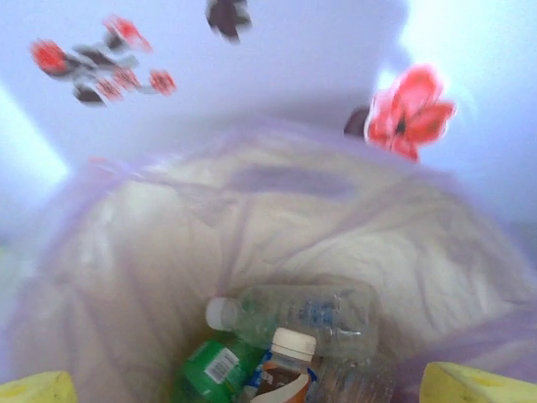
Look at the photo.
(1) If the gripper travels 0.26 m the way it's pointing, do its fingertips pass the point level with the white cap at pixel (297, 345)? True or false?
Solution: true
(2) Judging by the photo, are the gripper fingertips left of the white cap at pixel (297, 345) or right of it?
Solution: left
